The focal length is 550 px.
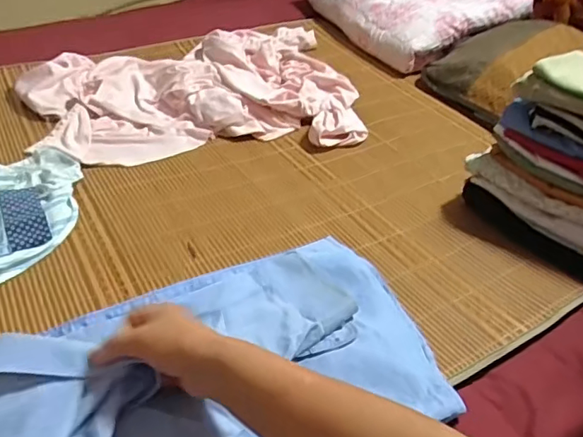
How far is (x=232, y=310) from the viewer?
594mm

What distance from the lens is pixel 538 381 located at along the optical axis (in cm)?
56.8

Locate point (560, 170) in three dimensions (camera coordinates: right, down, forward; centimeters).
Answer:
(35.4, -6.3, 71.5)

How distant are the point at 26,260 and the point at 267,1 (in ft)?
3.53

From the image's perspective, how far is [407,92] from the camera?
3.768 ft

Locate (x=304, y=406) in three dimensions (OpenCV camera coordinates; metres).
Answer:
(0.009, 0.138, 0.410)

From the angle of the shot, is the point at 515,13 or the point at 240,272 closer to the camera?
the point at 240,272

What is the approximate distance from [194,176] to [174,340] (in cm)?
42.6

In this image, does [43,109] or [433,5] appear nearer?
[43,109]

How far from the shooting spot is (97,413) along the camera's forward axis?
0.48 metres

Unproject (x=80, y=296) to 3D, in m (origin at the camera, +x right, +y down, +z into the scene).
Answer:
(-0.237, 0.087, 0.630)

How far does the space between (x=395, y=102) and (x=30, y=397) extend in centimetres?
87.6

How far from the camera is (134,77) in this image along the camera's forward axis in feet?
3.36

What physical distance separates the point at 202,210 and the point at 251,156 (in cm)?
17.0

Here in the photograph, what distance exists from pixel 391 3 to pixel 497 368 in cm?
92.8

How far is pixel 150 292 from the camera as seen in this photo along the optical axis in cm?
62.8

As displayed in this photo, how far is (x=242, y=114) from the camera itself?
0.96 m

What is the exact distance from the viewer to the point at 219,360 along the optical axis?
1.482 ft

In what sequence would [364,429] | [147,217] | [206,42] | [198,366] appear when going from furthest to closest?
[206,42]
[147,217]
[198,366]
[364,429]

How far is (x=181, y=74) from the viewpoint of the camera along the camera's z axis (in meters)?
1.00

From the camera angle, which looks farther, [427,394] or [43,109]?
[43,109]

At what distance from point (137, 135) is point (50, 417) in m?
0.56

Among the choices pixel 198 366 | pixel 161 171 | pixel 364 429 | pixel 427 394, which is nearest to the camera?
pixel 364 429
